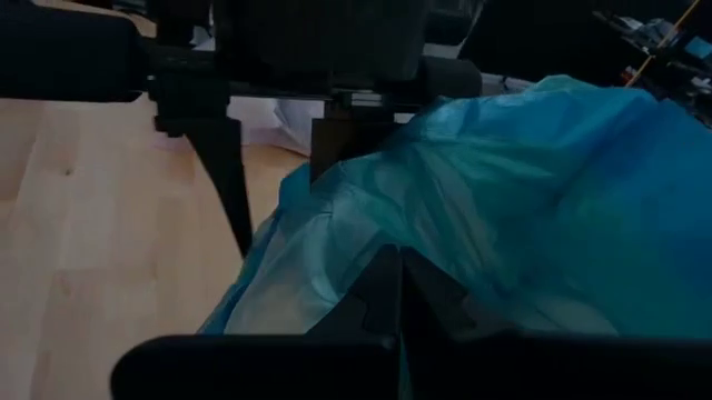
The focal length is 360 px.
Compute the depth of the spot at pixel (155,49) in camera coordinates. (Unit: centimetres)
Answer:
13.0 centimetres
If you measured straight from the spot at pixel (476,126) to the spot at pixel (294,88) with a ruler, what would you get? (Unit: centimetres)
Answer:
8.1 centimetres
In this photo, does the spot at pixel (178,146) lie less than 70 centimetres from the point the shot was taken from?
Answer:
yes
